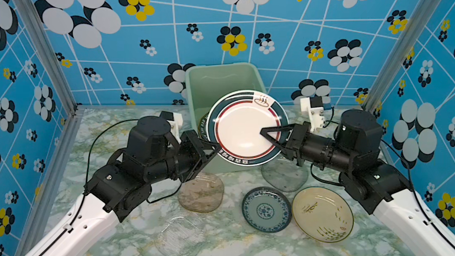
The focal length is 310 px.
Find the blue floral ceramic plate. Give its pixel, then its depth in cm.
(266, 209), 95.3 cm
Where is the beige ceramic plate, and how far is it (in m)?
(321, 213), 0.941 m
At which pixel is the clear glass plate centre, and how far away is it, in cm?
(181, 238), 90.0 cm
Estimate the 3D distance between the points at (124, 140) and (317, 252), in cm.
72.4
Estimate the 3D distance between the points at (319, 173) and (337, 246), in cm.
24.9
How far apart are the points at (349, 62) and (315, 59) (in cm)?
12.4
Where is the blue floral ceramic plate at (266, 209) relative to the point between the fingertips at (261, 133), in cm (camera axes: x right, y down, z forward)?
6.6, 23.3, 25.9
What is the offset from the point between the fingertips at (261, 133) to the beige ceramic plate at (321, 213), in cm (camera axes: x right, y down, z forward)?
23.0, 24.1, 24.7
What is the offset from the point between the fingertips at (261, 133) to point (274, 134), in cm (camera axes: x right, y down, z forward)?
2.6, 0.4, -1.4
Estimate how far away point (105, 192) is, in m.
0.485
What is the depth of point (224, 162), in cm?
66.0
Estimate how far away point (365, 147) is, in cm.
53.4
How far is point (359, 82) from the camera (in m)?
1.164
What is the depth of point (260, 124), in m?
0.702
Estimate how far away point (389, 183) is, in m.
0.522
